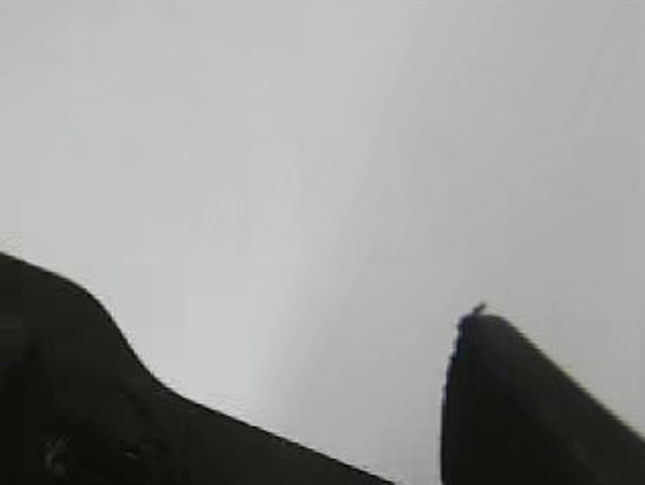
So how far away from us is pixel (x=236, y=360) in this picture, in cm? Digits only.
33.4
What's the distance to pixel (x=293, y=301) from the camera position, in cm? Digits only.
33.7
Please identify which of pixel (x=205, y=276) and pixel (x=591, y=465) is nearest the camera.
pixel (x=591, y=465)
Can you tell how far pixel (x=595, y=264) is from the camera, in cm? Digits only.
33.2
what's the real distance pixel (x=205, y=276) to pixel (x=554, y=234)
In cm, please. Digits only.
11.7
